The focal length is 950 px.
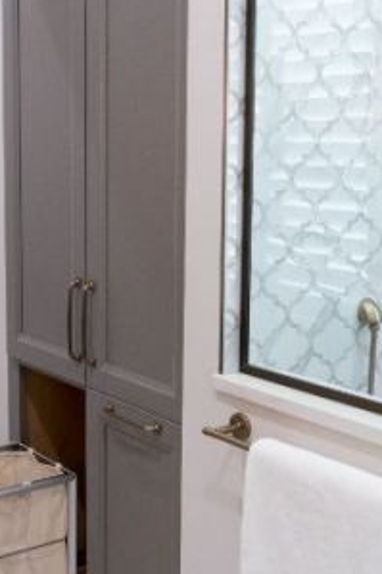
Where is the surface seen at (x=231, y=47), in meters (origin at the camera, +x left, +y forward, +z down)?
(-0.08, 1.85, -0.47)

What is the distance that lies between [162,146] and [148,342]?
17.6 inches

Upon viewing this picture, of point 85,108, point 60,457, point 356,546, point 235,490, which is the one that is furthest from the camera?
point 60,457

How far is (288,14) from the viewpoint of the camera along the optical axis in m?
1.98

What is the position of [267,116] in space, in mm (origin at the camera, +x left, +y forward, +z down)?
(-158, 1955, -352)

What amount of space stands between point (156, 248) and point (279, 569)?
29.8 inches

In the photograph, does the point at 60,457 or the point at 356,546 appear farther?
the point at 60,457

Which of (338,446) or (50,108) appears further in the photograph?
(50,108)

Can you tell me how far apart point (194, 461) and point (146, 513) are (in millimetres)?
294

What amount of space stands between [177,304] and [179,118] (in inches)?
15.8

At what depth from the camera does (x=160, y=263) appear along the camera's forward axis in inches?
83.2

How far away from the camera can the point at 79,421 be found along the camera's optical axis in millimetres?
2855

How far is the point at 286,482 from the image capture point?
1660mm

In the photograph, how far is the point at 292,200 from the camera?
2.04 metres

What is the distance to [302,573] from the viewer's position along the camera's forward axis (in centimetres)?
165

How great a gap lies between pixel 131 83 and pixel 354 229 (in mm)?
609

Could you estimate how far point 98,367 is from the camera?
7.73 feet

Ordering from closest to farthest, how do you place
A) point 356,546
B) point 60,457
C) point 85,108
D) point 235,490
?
1. point 356,546
2. point 235,490
3. point 85,108
4. point 60,457

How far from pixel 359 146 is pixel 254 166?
15.4 inches

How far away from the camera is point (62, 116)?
2.40 metres

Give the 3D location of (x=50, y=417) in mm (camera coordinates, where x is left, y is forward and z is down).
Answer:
(414, 2793, 385)

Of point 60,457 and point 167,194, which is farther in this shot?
point 60,457

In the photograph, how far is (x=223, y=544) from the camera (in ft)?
6.52
